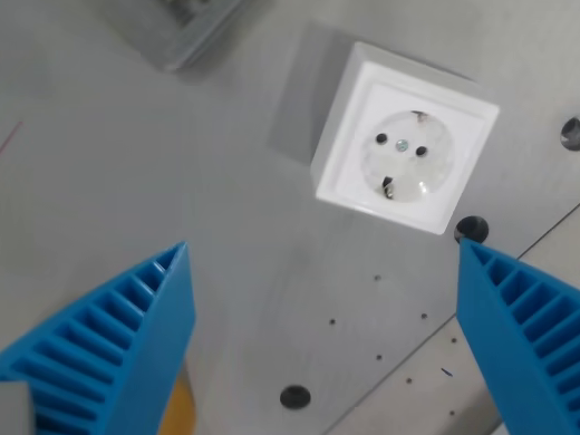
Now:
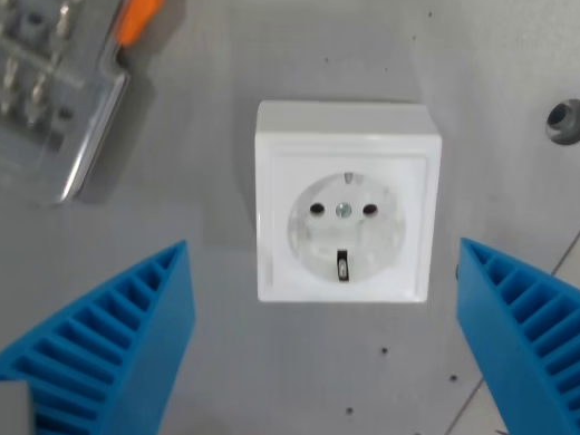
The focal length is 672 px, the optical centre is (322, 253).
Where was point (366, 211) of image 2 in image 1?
[418, 151]
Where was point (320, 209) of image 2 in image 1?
[384, 139]
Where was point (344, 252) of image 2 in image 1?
[390, 179]
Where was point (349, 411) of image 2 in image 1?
[332, 322]
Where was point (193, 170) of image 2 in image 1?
[281, 80]
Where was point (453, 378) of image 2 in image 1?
[423, 316]
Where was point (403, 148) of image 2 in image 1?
[471, 107]
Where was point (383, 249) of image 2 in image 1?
[426, 183]
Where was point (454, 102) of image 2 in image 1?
[501, 90]
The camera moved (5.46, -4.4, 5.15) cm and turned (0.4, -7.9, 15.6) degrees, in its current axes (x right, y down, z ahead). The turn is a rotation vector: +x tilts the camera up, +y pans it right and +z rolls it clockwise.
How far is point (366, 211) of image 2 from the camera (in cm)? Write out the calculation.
In image 1: (418, 151)
Lens distortion: small
With the camera's turn undone = (418, 151) rotated by (-0.4, 7.9, -15.6) degrees = (482, 118)
Shift in x = 482 - 366 = 116 px
Pixels from centre = 482 - 322 = 160 px
Depth = (focal length × move right - pixels from centre × move ahead) / shift = (672 × 5.46 - 160 × 5.15) / 116 = (3669.12 - 824) / 116 = 2845.12 / 116 = 24.5 cm
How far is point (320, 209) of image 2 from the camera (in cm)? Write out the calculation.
In image 1: (384, 139)
Lens distortion: small
With the camera's turn undone = (384, 139) rotated by (-0.4, 7.9, -15.6) degrees = (445, 116)
Shift in x = 445 - 320 = 125 px
Pixels from centre = 445 - 322 = 123 px
Depth = (focal length × move right - pixels from centre × move ahead) / shift = (672 × 5.46 - 123 × 5.15) / 125 = (3669.12 - 633.45) / 125 = 3035.67 / 125 = 24.3 cm
